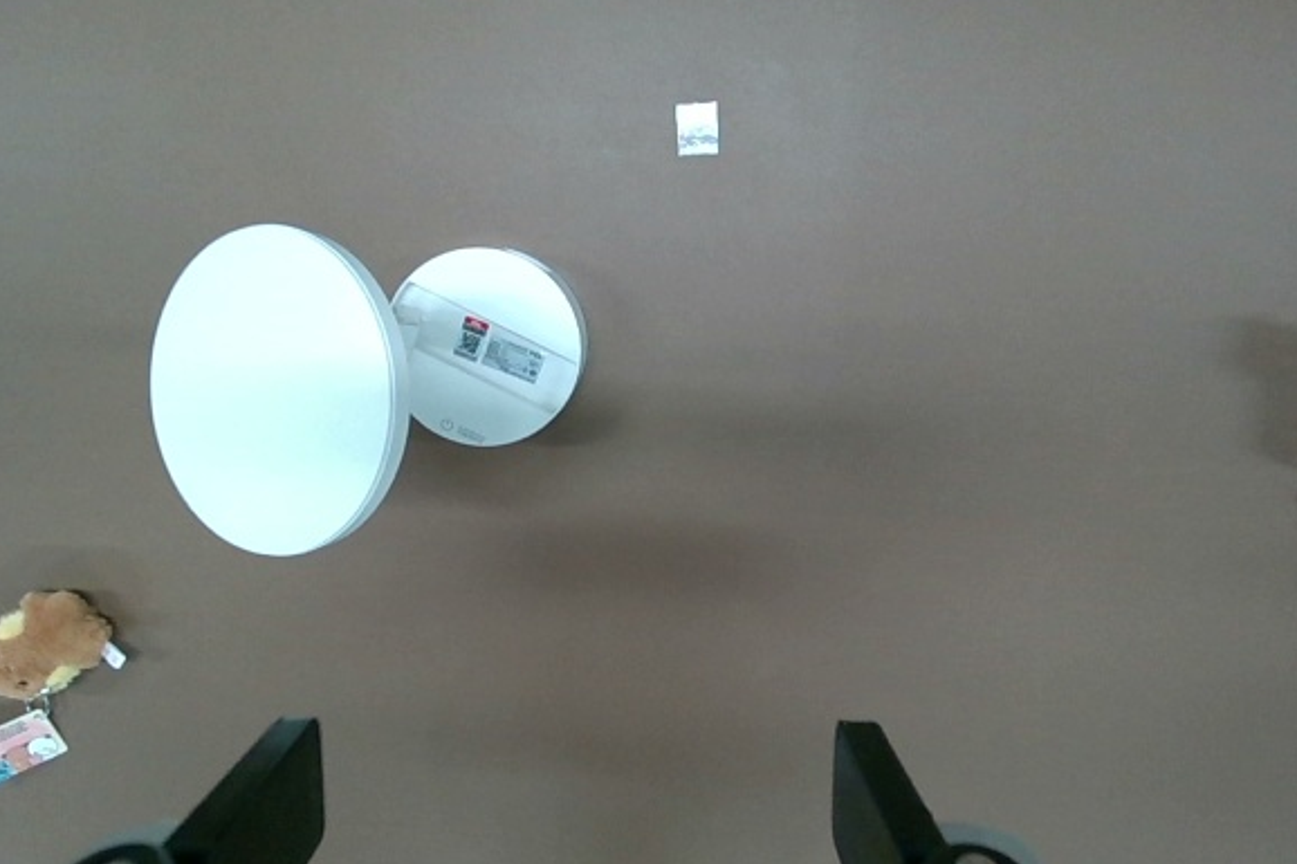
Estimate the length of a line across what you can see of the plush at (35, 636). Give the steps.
True size ≈ 5.7 cm
Edges: (16, 611), (69, 681)
Size in pixels = √((69 - 16)² + (681 - 611)²) = 88 px
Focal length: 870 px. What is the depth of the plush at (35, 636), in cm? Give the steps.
Distance = focal length · true size / size in pixels = 870 · 5.7 / 88 = 56.4 cm
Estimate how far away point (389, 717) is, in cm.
59.3
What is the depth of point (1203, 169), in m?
0.510
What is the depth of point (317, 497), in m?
0.294
